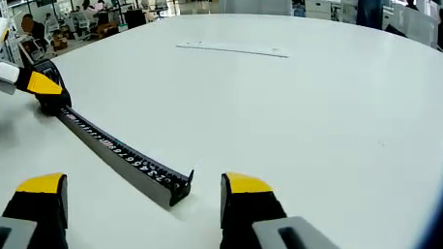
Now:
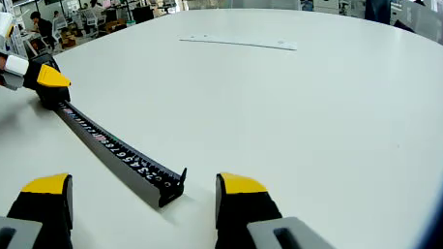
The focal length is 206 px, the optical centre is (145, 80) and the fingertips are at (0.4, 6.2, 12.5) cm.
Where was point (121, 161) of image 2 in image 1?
[130, 165]
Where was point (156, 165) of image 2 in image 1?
[164, 168]
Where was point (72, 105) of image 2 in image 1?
[74, 111]
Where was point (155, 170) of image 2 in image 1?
[163, 172]
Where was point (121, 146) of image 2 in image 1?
[128, 151]
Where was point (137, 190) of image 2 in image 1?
[148, 192]
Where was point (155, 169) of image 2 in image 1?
[163, 171]
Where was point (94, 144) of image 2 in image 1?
[101, 150]
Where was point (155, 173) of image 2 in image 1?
[164, 175]
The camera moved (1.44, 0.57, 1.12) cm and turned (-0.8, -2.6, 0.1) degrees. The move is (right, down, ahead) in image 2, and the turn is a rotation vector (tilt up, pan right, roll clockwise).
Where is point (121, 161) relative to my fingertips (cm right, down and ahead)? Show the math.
Same point in image 1: (130, 165)
Lens distortion: small
With the camera's turn undone = (130, 165) rotated by (0.8, 2.6, -0.1) degrees = (140, 161)
Parallax in x = 140 - 121 = 19 px
Pixels from centre = 140 - 145 = -5 px
Depth = (focal length * move right - pixels from centre * move ahead) / parallax = (206 * 1.44 - (-5) * 1.12) / 19 = (296.64 - (-5.6)) / 19 = 302.24 / 19 = 15.9 cm
Right of the camera: about -2.0 cm
Down from the camera: about 6.7 cm
From the fingertips = (right, down, depth) - fingertips = (-2.0, 6.7, 15.9) - (0.4, 6.2, 12.5) = (-2.4, 0.5, 3.4) cm
Between the fingers? no
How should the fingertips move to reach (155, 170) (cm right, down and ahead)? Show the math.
Same point in image 1: (163, 172)
Lens distortion: too large to triangulate
Depth by eye: about 14.1 cm
Right of the camera: about 0.7 cm
Down from the camera: about 6.6 cm
From the fingertips = (right, down, depth) - fingertips = (0.7, 6.6, 14.1) - (0.4, 6.2, 12.5) = (0.3, 0.4, 1.6) cm
Between the fingers? no
